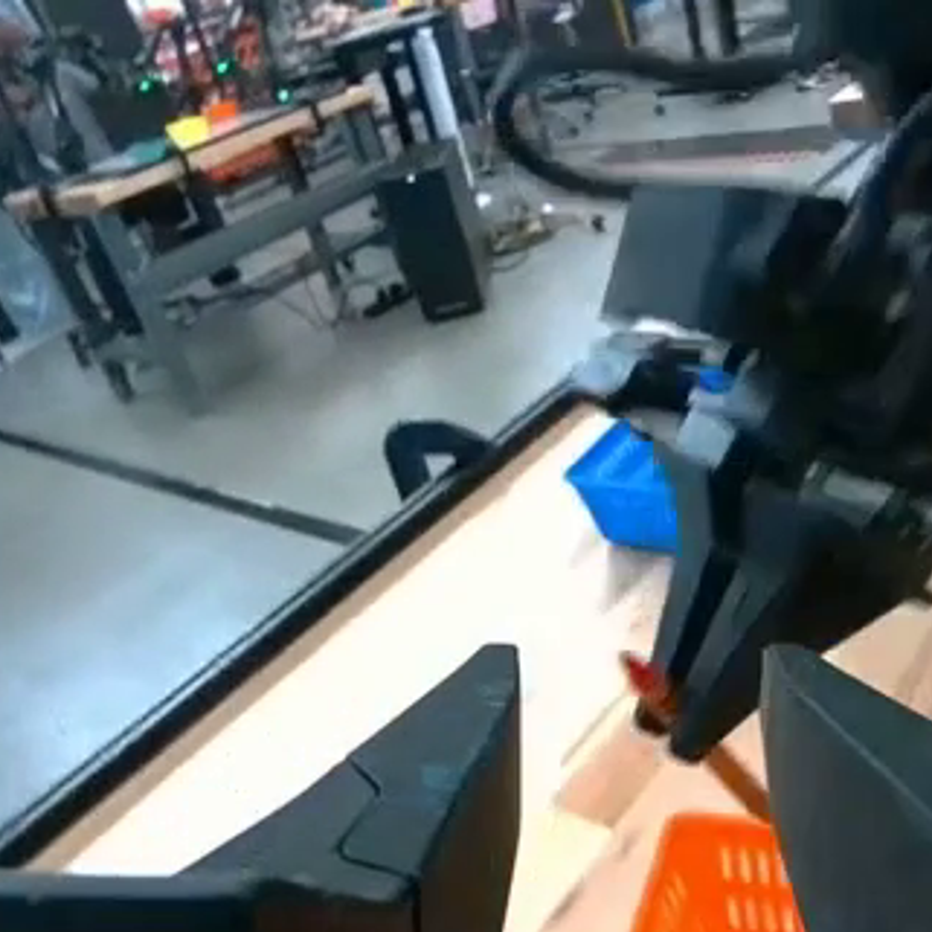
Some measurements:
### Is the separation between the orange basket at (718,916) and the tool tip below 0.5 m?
yes

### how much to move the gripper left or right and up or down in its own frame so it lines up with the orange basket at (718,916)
0.047 m to the right, then 0.204 m down

